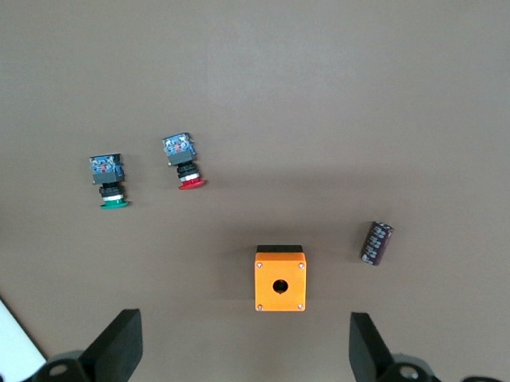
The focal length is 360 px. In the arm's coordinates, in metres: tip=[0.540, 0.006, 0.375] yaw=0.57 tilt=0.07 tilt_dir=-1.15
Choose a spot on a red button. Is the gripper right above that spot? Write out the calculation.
Red button: pixel (186, 162)
Where the gripper would land: (265, 185)
Offset right in the image ~ -0.112 m
Offset up in the image ~ 0.036 m
Image right, in the arm's axes = (cos(yaw), sin(yaw)) = (cos(0.57), sin(0.57)) = (0.842, 0.540)
Image up, in the arm's axes = (-sin(yaw), cos(yaw)) = (-0.540, 0.842)
Move = offset right * image right + offset up * image up = -0.112 * (0.842, 0.540) + 0.036 * (-0.540, 0.842) = (-0.114, -0.030) m
Target = tip + move = (0.540, 0.006) + (-0.114, -0.030) = (0.426, -0.024) m
Distance to move = sqrt((-0.114)**2 + (-0.030)**2) = 0.118 m
Lined up (within 0.02 m)? 0.118 >= 0.02, so no
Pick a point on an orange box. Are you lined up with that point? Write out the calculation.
Orange box: pixel (279, 281)
Where the gripper would land: (265, 185)
Offset right in the image ~ 0.020 m
Offset up in the image ~ -0.139 m
Image right, in the arm's axes = (cos(yaw), sin(yaw)) = (cos(0.57), sin(0.57)) = (0.842, 0.540)
Image up, in the arm's axes = (-sin(yaw), cos(yaw)) = (-0.540, 0.842)
Move = offset right * image right + offset up * image up = 0.020 * (0.842, 0.540) + (-0.139) * (-0.540, 0.842) = (0.092, -0.106) m
Target = tip + move = (0.540, 0.006) + (0.092, -0.106) = (0.632, -0.100) m
Distance to move = sqrt(0.092**2 + (-0.106)**2) = 0.140 m
Lined up (within 0.02 m)? 0.140 >= 0.02, so no
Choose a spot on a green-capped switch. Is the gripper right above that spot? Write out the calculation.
Green-capped switch: pixel (110, 179)
Where the gripper would land: (265, 185)
Offset right in the image ~ -0.220 m
Offset up in the image ~ 0.014 m
Image right, in the arm's axes = (cos(yaw), sin(yaw)) = (cos(0.57), sin(0.57)) = (0.842, 0.540)
Image up, in the arm's axes = (-sin(yaw), cos(yaw)) = (-0.540, 0.842)
Move = offset right * image right + offset up * image up = -0.220 * (0.842, 0.540) + 0.014 * (-0.540, 0.842) = (-0.193, -0.107) m
Target = tip + move = (0.540, 0.006) + (-0.193, -0.107) = (0.347, -0.101) m
Distance to move = sqrt((-0.193)**2 + (-0.107)**2) = 0.221 m
Lined up (within 0.02 m)? 0.221 >= 0.02, so no
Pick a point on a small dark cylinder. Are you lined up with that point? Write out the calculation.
Small dark cylinder: pixel (378, 241)
Where the gripper would land: (265, 185)
Offset right in the image ~ 0.167 m
Offset up in the image ~ -0.084 m
Image right, in the arm's axes = (cos(yaw), sin(yaw)) = (cos(0.57), sin(0.57)) = (0.842, 0.540)
Image up, in the arm's axes = (-sin(yaw), cos(yaw)) = (-0.540, 0.842)
Move = offset right * image right + offset up * image up = 0.167 * (0.842, 0.540) + (-0.084) * (-0.540, 0.842) = (0.186, 0.019) m
Target = tip + move = (0.540, 0.006) + (0.186, 0.019) = (0.726, 0.025) m
Distance to move = sqrt(0.186**2 + 0.019**2) = 0.187 m
Lined up (within 0.02 m)? 0.187 >= 0.02, so no
